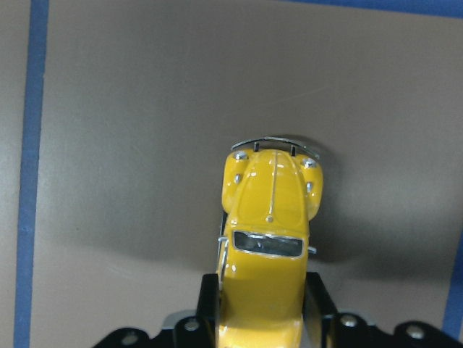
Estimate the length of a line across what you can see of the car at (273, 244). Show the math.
Real size: about 4.0 cm
Opposite edges: (218, 240), (307, 247)
Apparent size = sqrt((307 - 218)^2 + (247 - 240)^2) = 89 px
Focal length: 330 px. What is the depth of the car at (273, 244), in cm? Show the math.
Depth = focal length * real size / apparent size = 330 * 4.0 / 89 = 14.8 cm
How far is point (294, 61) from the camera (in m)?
0.17
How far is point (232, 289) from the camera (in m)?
0.14
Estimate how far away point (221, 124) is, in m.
0.18
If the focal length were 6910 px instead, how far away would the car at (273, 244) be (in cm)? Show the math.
Depth = focal length * real size / apparent size = 6910 * 4.0 / 89 = 310.6 cm
